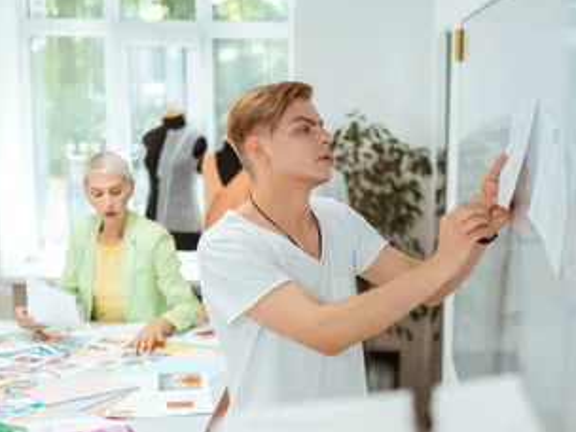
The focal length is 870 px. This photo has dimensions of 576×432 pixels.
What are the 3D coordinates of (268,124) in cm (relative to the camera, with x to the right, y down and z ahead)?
(-4, -17, 164)

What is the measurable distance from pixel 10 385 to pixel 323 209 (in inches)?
43.3

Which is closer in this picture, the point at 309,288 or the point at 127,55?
the point at 309,288

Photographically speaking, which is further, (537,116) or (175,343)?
(175,343)

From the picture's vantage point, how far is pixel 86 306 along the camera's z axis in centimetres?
337

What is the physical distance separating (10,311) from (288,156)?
13.2 ft

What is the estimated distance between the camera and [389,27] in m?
4.73

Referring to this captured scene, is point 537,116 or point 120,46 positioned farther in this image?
point 120,46

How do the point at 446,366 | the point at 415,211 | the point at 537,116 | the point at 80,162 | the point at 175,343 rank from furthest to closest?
the point at 80,162 > the point at 415,211 > the point at 446,366 > the point at 175,343 > the point at 537,116

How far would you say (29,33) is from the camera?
536 centimetres

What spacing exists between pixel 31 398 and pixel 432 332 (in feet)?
7.84

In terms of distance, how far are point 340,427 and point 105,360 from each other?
232 centimetres

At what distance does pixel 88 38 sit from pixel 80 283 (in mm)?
2391

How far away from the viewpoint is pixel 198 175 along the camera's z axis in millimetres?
5144

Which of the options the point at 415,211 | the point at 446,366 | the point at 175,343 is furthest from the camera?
the point at 415,211

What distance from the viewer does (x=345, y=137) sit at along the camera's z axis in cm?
461

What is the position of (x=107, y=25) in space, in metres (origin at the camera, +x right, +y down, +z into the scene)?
(-1.05, -1.11, 5.32)

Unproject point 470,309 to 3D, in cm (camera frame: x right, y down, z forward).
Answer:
(54, 28, 252)

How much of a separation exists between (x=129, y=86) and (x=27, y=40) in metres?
0.65

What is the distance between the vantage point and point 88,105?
5378 millimetres

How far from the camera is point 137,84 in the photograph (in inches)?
209

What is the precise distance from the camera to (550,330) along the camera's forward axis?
158cm

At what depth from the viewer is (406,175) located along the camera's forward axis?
183 inches
